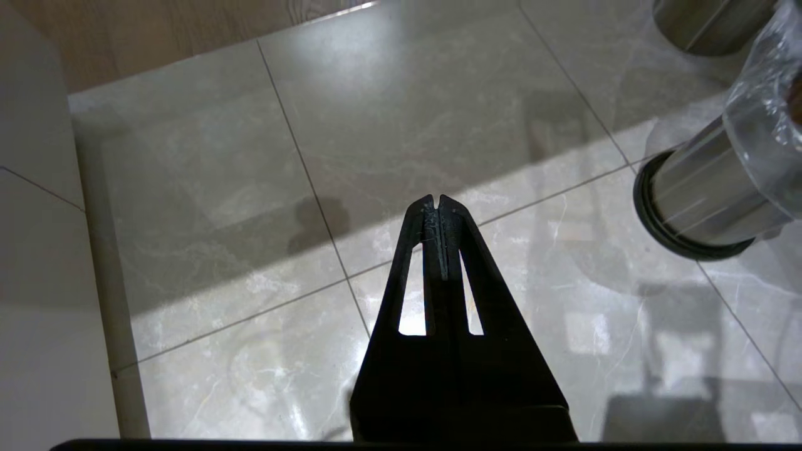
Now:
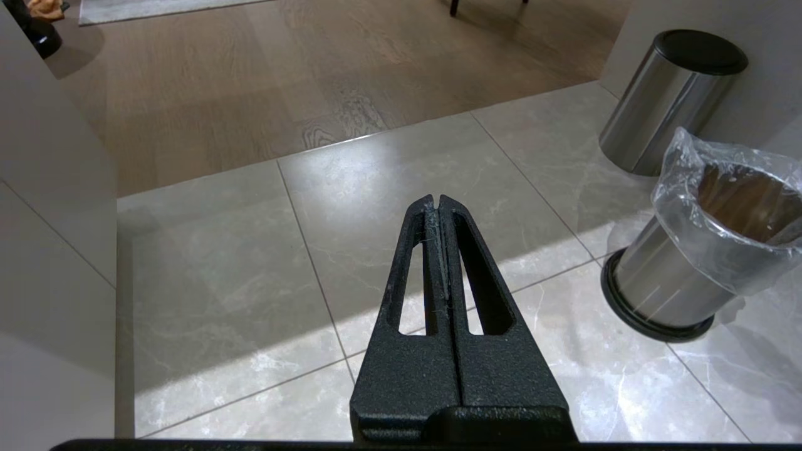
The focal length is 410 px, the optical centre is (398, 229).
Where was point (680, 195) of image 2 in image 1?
[766, 100]
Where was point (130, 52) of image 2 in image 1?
out of view
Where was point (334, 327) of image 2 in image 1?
[334, 244]
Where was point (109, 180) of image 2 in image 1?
[52, 74]
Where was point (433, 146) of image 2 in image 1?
[446, 19]
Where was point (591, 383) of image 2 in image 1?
[609, 305]
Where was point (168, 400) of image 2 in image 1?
[165, 323]
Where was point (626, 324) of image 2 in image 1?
[655, 240]
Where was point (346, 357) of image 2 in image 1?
[347, 277]
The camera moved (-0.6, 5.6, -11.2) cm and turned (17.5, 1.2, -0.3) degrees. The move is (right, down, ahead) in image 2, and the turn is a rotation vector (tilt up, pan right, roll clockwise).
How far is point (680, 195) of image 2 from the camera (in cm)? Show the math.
Same point in image 1: (766, 100)
Lens distortion: small
Corrected for the turn = (766, 100) rotated by (-17.5, -1.2, 0.3) degrees = (735, 232)
Shift in x = 735 - 680 = 55 px
Pixels from centre = 735 - 398 = 337 px
Depth = (focal length * move right - pixels from centre * move ahead) / shift = (410 * (-0.6) - 337 * (-11.2)) / 55 = (-246 - (-3774.4)) / 55 = 3528.4 / 55 = 64.2 cm
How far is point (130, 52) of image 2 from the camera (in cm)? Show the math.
Same point in image 1: out of view, so can't triangulate
Depth ~ 148.3 cm
